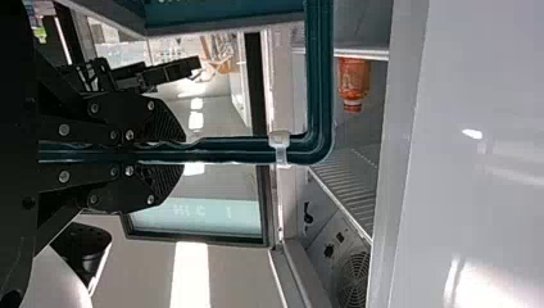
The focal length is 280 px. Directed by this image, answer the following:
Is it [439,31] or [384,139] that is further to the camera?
[384,139]

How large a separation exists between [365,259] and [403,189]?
20.35 inches

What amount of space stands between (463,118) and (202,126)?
0.723m

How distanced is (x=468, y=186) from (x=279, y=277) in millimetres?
688

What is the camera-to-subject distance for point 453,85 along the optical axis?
0.699ft

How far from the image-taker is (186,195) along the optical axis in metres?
0.919

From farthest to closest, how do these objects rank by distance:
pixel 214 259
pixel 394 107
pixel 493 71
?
pixel 214 259 → pixel 394 107 → pixel 493 71

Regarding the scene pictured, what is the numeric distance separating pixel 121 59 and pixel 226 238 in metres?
0.642

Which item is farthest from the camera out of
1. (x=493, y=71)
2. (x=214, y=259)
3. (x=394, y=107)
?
(x=214, y=259)

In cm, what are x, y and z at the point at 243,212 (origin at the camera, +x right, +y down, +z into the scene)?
(-9.4, 19.2, 89.9)

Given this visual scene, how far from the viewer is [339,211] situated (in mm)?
843

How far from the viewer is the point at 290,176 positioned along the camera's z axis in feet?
2.666

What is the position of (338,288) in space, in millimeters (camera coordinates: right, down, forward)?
(175, 360, 735)

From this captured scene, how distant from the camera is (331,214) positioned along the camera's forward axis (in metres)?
0.854

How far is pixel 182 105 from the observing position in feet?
2.717

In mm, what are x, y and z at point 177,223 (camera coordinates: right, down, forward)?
(-326, 245, 956)

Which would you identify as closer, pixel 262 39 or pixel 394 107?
pixel 394 107

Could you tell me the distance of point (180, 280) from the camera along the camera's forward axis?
6.314 ft

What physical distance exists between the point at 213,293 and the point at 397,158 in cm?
200.5

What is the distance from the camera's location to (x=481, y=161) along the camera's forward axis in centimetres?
21.7

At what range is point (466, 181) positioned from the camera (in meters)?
0.229

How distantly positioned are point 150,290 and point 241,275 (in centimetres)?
67.4

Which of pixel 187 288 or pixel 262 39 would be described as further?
pixel 187 288
